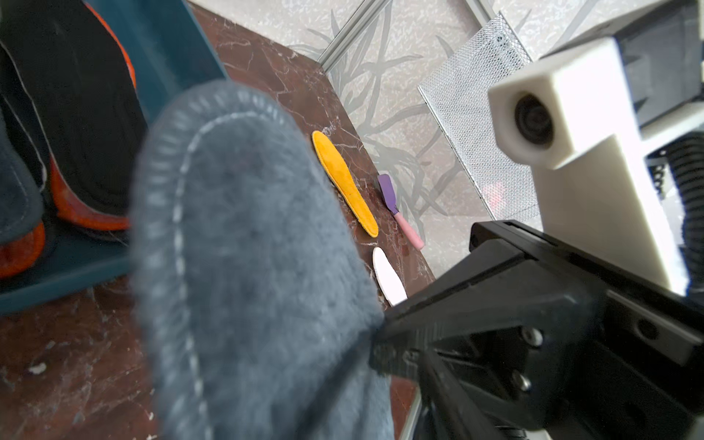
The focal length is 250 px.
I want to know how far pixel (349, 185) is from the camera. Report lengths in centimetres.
51.3 centimetres
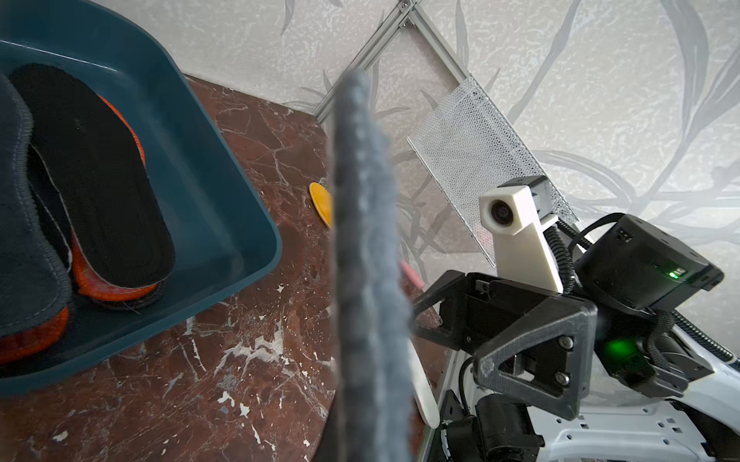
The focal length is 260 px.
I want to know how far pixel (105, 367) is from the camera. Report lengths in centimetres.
20.8 centimetres
